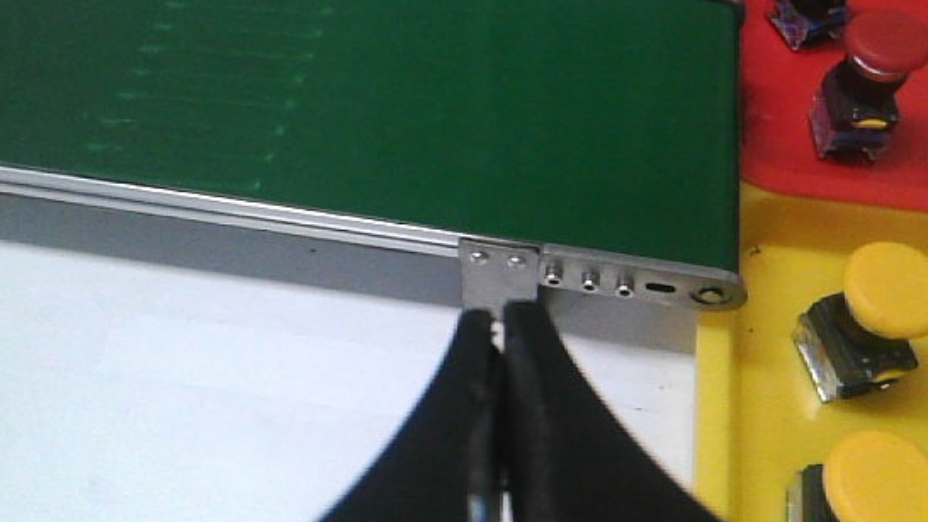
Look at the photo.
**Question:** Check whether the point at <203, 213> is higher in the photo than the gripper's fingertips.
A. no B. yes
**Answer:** B

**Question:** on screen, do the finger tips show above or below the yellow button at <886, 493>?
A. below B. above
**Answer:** B

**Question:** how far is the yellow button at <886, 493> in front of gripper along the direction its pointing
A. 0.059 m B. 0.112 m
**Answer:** B

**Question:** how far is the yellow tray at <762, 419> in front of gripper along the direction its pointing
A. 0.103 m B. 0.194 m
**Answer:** B

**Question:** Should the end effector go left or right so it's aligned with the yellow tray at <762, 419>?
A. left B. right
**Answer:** B

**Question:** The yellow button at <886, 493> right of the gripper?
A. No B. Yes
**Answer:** B

